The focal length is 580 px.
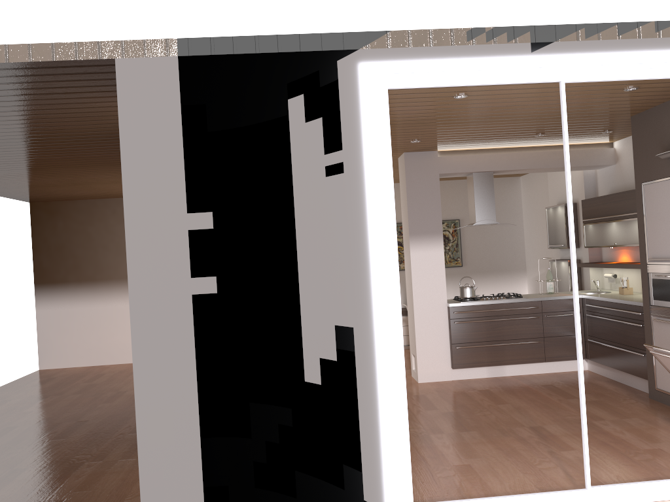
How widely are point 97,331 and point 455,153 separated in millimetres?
6341

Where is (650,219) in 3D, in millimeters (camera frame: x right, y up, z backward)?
(2918, 287, -5364)

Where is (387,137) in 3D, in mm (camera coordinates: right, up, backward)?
(298, 650, -3320)

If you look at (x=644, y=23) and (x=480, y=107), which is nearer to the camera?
(x=644, y=23)

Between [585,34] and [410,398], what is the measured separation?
395cm

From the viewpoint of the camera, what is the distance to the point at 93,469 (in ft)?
14.7

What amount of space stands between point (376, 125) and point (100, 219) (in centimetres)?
735

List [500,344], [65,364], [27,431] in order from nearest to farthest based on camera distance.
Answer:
1. [27,431]
2. [500,344]
3. [65,364]

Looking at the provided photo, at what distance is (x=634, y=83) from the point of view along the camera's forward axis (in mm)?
4386

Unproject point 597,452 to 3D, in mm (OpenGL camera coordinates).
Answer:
(1897, -1462, -4201)

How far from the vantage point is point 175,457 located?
3.19 metres

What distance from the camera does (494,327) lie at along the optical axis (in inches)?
266

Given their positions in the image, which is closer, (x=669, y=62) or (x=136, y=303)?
(x=136, y=303)

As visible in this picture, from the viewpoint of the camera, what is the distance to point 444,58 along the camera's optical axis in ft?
10.9

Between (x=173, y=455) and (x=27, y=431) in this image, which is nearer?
(x=173, y=455)

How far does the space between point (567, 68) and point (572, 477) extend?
2586mm

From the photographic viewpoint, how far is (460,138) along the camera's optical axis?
616 centimetres

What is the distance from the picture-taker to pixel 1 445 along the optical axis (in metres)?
5.29

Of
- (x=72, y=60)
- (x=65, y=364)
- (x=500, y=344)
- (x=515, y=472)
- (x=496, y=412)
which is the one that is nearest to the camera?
(x=72, y=60)

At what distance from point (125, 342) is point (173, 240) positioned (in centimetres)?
688

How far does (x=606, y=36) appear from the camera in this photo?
338 cm

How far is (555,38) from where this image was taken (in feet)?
11.0

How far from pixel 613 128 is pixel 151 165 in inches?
195
